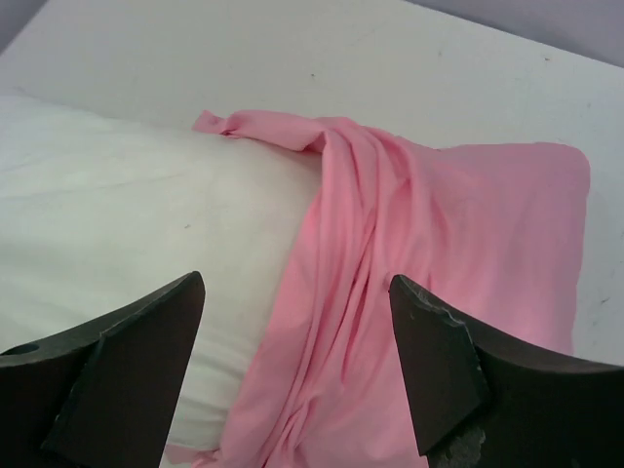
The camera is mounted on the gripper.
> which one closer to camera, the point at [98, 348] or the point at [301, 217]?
The point at [98, 348].
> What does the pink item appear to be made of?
Soft fabric
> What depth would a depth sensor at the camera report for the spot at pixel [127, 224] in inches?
10.9 inches.
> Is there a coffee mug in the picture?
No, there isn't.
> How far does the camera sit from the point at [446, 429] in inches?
3.5 inches.
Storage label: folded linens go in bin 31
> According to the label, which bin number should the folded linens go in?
Bin 31
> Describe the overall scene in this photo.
A bunched pink cloth lies on a pale surface, partly against a soft-looking white item with faint markings. Two dark gripper fingers reach in from the bottom corners of the view.
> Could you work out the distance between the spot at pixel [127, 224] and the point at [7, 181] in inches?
4.3 inches.
